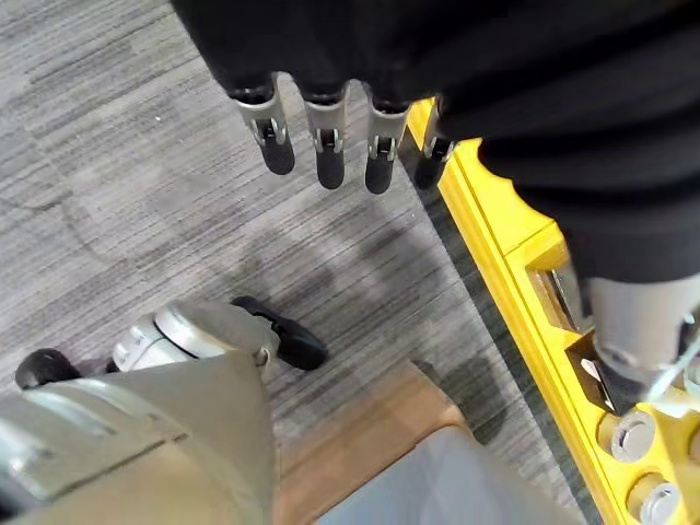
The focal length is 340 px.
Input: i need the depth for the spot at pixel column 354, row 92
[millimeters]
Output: 570
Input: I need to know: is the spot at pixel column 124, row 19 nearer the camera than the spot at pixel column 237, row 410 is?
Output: no
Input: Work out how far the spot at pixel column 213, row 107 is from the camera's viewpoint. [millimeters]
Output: 538
